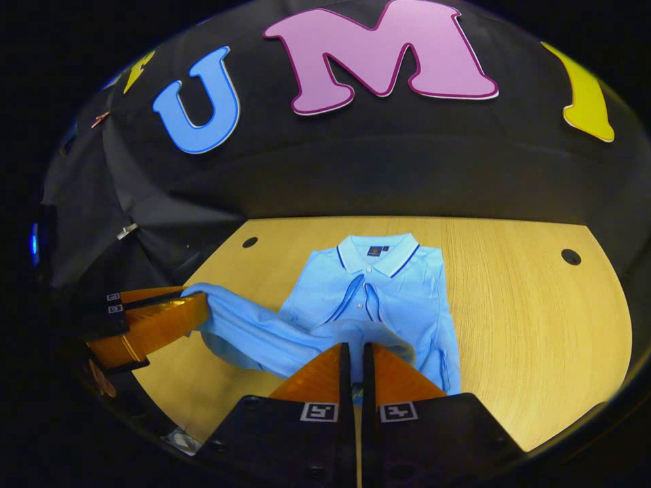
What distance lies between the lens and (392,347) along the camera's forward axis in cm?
13.4

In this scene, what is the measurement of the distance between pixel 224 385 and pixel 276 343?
269 millimetres

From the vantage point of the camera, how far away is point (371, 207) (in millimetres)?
532

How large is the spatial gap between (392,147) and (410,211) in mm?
205

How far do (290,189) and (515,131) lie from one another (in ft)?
1.764

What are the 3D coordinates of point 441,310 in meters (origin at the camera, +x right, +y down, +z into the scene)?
(0.174, 0.115, 0.283)

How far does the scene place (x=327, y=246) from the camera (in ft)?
1.749

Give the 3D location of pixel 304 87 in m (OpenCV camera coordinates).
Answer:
(-0.051, -0.314, 0.289)

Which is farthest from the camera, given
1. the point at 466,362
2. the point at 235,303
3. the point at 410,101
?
the point at 410,101

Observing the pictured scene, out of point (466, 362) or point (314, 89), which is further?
point (314, 89)

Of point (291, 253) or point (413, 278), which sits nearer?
point (413, 278)

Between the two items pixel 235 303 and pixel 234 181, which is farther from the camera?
pixel 234 181

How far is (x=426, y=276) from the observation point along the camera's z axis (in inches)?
13.90

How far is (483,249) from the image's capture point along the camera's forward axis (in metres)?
0.364

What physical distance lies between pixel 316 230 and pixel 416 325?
0.410 m

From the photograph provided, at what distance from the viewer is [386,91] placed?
0.866ft

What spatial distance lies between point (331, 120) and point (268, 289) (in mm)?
413

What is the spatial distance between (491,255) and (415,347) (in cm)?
27.0

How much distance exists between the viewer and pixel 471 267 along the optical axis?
0.340 meters

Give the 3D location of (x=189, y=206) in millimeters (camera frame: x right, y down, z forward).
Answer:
(-522, -162, 701)

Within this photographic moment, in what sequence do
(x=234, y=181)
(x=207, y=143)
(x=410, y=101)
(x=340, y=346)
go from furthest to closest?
(x=234, y=181), (x=207, y=143), (x=410, y=101), (x=340, y=346)

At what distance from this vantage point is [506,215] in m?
0.385

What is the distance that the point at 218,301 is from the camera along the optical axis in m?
0.190
